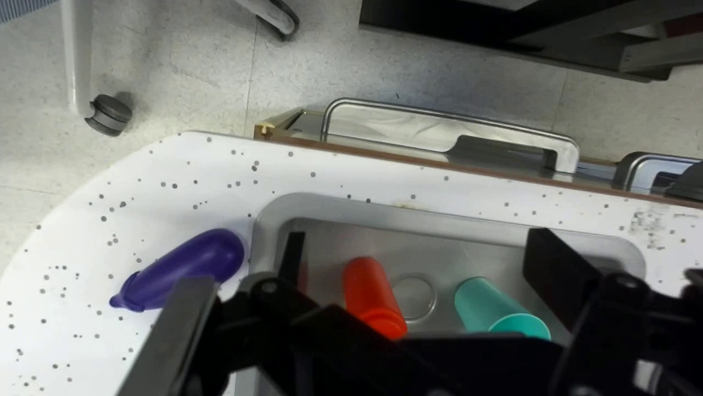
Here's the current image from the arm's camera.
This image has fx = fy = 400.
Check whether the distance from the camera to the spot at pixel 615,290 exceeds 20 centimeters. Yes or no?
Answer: no
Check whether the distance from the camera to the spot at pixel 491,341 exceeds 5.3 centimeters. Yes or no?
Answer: yes
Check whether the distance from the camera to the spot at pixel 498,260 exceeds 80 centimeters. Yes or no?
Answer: no
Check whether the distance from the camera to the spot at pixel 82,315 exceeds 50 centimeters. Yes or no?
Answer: no
